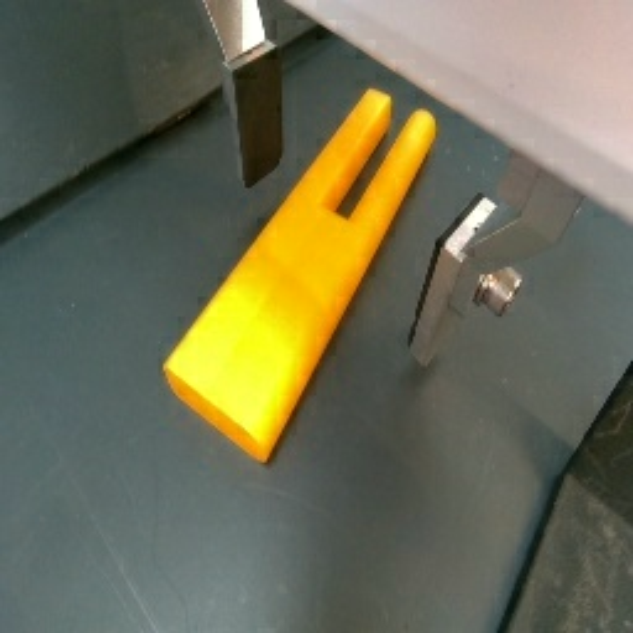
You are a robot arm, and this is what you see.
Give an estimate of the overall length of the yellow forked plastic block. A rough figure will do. 0.15 m
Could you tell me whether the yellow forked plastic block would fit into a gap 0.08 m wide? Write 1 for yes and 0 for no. 1
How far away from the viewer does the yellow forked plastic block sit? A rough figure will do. 0.12 m
